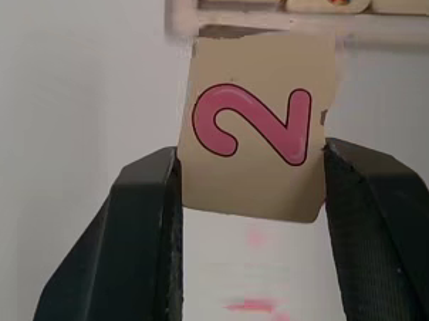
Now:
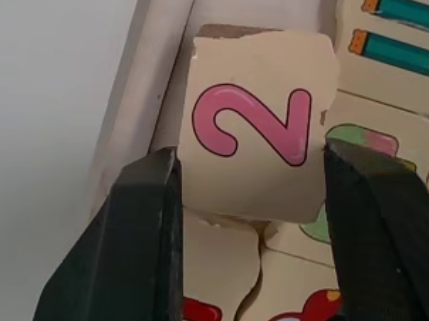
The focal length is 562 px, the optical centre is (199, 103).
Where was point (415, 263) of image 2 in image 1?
on the gripper
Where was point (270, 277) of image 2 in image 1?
out of view
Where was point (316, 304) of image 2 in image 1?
out of view
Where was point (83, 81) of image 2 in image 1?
out of view
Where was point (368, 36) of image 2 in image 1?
out of view
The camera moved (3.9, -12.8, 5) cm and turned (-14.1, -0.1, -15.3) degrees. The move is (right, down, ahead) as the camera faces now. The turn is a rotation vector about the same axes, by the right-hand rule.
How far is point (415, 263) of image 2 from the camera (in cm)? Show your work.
Same point in image 1: it moves with the camera, so can't triangulate
Estimated depth ≈ 6.5 cm
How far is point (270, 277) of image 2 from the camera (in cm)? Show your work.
Same point in image 1: out of view, so can't triangulate
Estimated depth ≈ 11.6 cm
